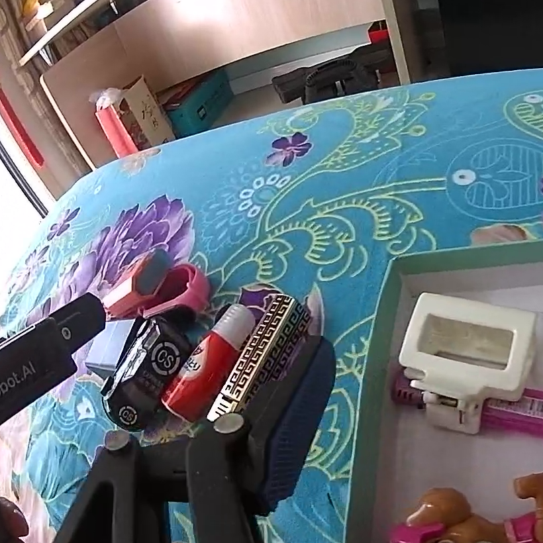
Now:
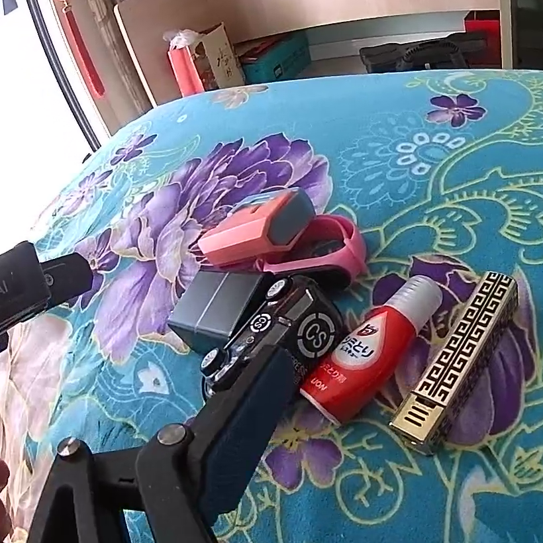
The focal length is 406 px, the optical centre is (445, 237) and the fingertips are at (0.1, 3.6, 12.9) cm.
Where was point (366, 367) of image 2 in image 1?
[195, 378]
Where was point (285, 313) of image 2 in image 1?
[144, 345]
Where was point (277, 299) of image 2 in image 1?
[141, 336]
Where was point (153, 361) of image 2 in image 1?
[85, 396]
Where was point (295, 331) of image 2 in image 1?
[149, 357]
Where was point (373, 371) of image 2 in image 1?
[201, 380]
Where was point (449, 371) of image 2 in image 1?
[243, 375]
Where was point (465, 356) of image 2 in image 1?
[253, 363]
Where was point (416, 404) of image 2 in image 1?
[222, 401]
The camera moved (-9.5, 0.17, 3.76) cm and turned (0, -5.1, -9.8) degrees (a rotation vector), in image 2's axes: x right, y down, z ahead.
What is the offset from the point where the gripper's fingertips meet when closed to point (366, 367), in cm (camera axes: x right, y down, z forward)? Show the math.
In image 1: (195, 378)
Lens distortion: too large to triangulate
Estimated depth ≈ 14.9 cm
Right of the camera ≈ -3.0 cm
Down from the camera ≈ 5.0 cm
Offset = (right, down, depth) - fingertips = (-3.0, 5.0, 14.9) - (0.1, 3.6, 12.9) = (-3.1, 1.4, 2.0) cm
Between the fingers? no
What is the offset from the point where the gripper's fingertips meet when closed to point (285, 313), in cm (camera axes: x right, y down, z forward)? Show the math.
In image 1: (144, 345)
Lens distortion: too large to triangulate
Estimated depth ≈ 15.1 cm
Right of the camera ≈ -6.4 cm
Down from the camera ≈ 3.0 cm
Offset = (right, down, depth) - fingertips = (-6.4, 3.0, 15.1) - (0.1, 3.6, 12.9) = (-6.5, -0.6, 2.2) cm
Between the fingers? no
